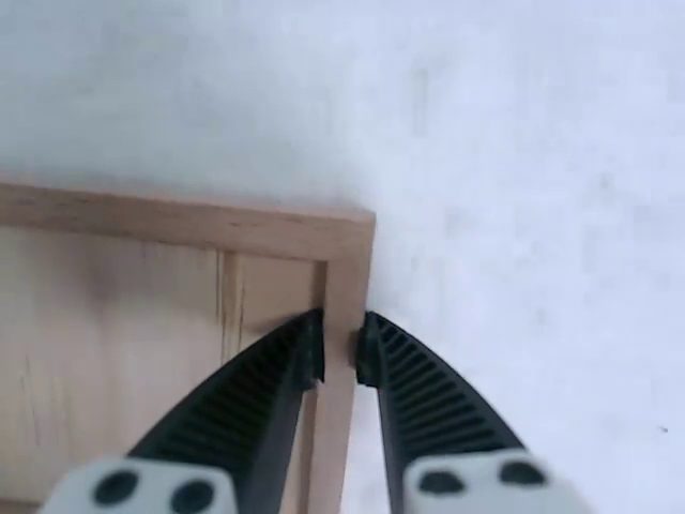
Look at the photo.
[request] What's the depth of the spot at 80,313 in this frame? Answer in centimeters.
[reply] 13.1 cm
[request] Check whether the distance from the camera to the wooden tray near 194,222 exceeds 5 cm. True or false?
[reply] true
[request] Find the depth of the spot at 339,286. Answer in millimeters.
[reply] 123 mm
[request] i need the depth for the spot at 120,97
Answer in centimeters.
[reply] 10.7 cm
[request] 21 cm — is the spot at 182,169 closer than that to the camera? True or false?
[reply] true
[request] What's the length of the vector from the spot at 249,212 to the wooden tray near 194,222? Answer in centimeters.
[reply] 1.5 cm
